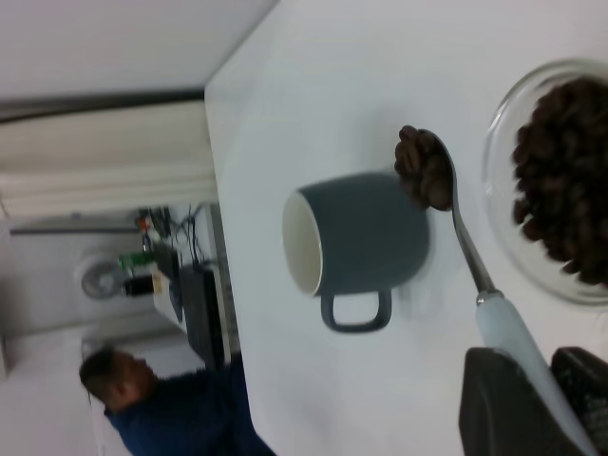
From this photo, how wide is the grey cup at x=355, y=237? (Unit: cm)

around 10.6 centimetres

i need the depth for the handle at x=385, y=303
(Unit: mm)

around 448 millimetres

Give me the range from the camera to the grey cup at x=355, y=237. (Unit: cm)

around 38.8 centimetres

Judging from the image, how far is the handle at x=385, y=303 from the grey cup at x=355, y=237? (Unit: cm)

around 8.4 centimetres

